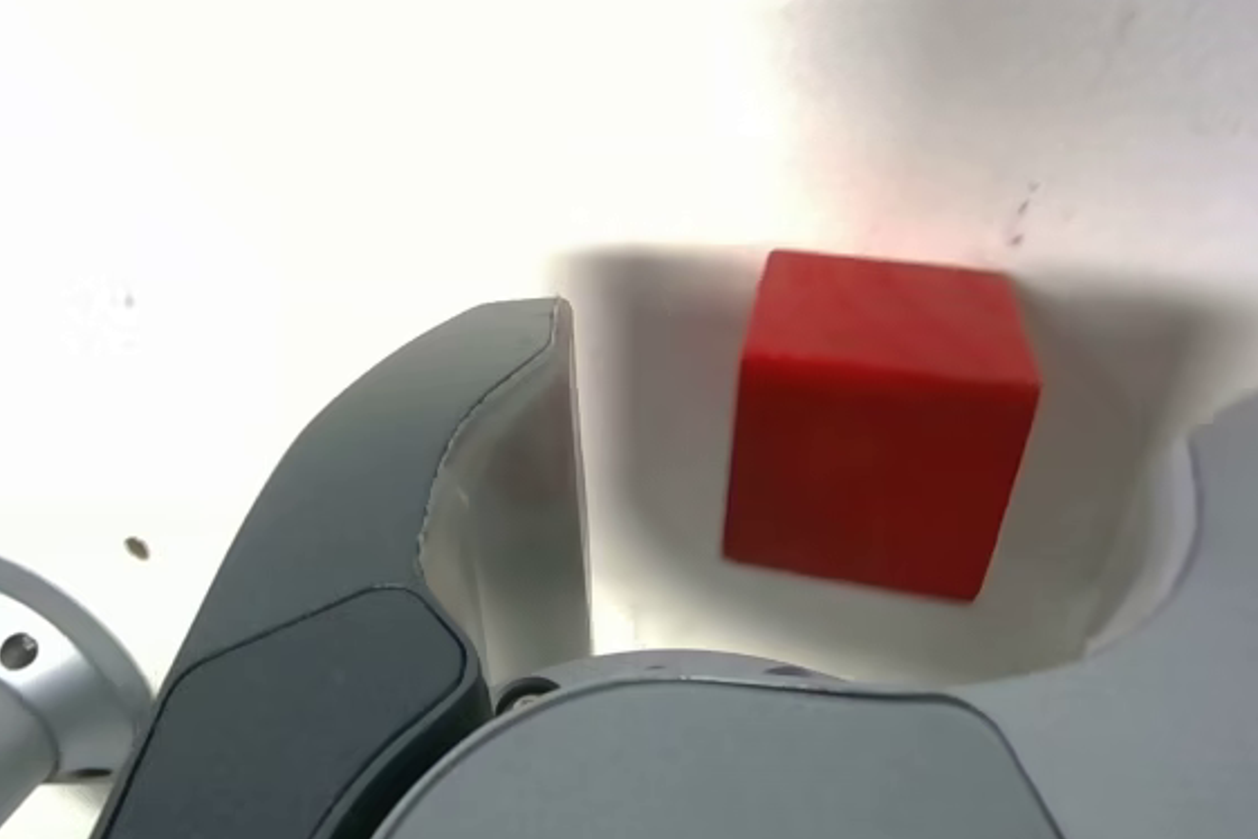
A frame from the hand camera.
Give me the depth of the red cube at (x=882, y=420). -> 12.2 cm.
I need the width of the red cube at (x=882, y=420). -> 3.9 cm.
